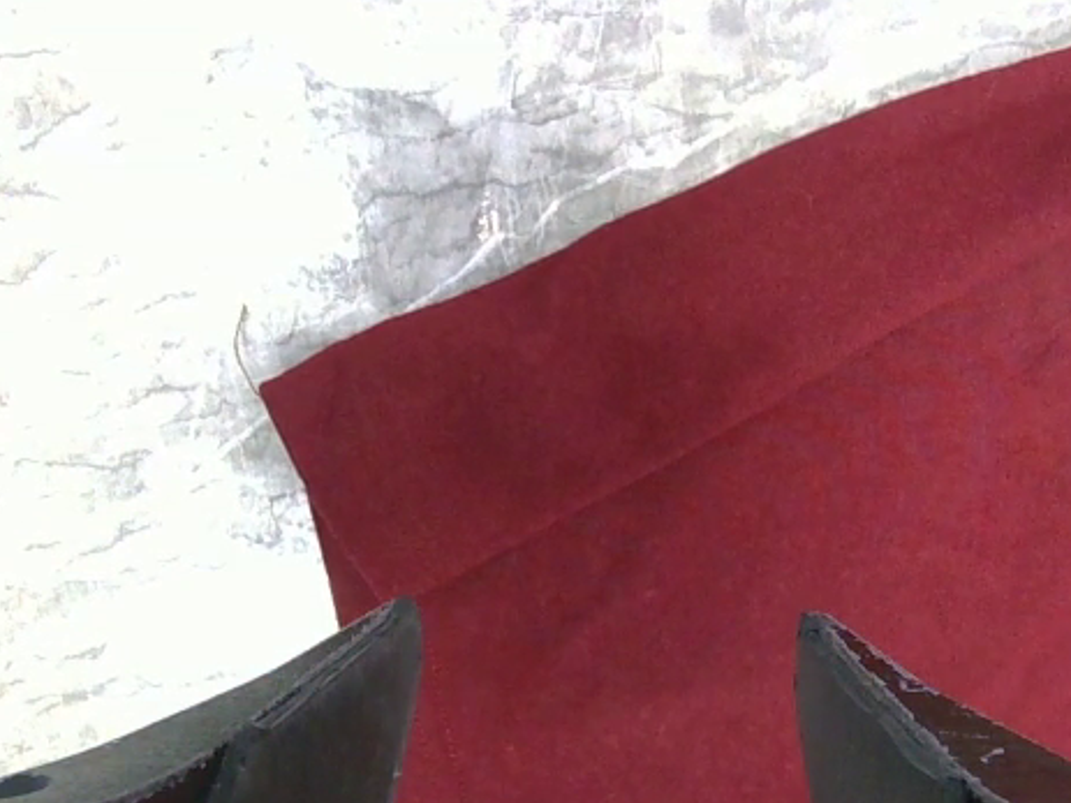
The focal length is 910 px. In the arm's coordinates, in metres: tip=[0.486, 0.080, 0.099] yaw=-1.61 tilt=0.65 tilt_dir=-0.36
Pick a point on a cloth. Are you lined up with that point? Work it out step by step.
Cloth: at (995, 376)
Spot straight below the gripper: (546, 518)
Gap right in the picture ≈ 0.123 m
Gap up in the picture ≈ 0.031 m
Picture right, in the arm's axes = (cos(yaw), sin(yaw)) = (cos(-1.61), sin(-1.61)) = (-0.039, -0.999)
Picture up, in the arm's axes = (-sin(yaw), cos(yaw)) = (0.999, -0.039)
Move = gap right * picture right + gap up * picture up = 0.123 * (-0.039, -0.999) + 0.031 * (0.999, -0.039) = (0.026, -0.124) m
Target = tip + move = (0.486, 0.080) + (0.026, -0.124) = (0.512, -0.044) m
Length of the move = sqrt(0.026^2 + (-0.124)^2) = 0.127 m
Lined up (within 0.02 m)? 0.127 >= 0.02, so no
